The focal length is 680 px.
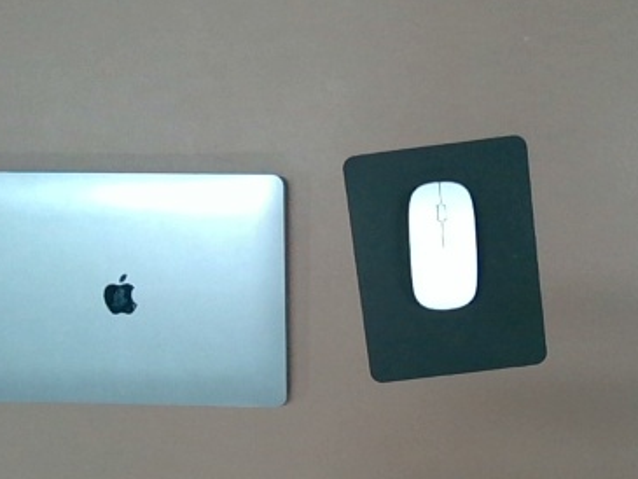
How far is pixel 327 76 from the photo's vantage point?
61.1 cm

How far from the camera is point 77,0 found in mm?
636

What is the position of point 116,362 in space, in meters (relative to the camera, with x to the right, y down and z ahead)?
(-0.186, 0.115, 0.645)

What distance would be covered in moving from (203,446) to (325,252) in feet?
0.72

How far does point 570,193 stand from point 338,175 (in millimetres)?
208

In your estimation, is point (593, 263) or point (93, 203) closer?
point (593, 263)

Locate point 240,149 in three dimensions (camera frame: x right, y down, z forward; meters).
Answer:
(-0.068, -0.079, 0.624)

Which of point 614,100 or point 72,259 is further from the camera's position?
point 72,259

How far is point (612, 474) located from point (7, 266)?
1.944 ft

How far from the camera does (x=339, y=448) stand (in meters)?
0.63

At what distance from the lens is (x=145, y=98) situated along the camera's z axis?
0.63 metres

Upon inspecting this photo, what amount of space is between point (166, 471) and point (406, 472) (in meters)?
0.23

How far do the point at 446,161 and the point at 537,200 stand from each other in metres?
0.09

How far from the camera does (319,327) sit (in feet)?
2.04

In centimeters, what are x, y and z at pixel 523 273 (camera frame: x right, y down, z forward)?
(18.4, 3.0, 59.5)

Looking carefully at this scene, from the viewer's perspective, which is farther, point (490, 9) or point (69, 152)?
point (69, 152)

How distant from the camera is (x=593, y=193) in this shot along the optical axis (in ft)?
1.92

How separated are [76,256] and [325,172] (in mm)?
239

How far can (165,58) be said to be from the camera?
62.9 centimetres

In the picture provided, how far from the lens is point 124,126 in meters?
0.64

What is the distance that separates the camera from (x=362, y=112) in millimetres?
608
